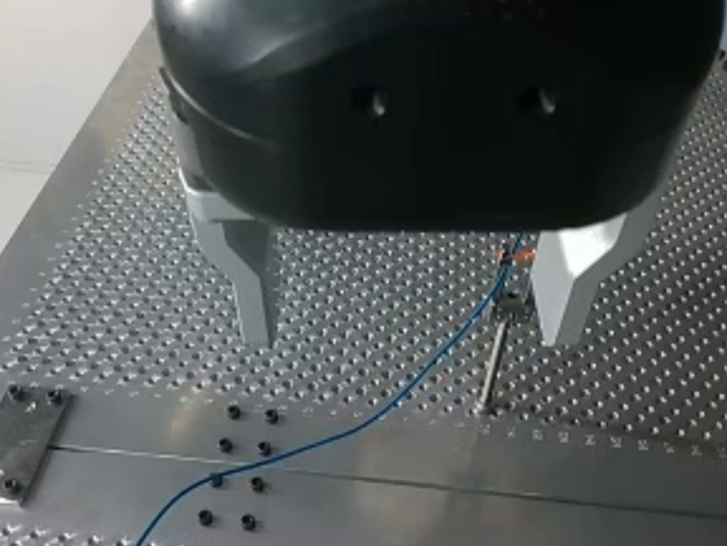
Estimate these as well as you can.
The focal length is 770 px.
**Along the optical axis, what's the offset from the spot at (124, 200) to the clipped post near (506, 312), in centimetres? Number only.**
-26

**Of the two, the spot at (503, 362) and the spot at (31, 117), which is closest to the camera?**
spot at (503, 362)

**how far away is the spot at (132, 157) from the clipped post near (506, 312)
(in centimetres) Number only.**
49

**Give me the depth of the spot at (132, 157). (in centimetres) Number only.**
84

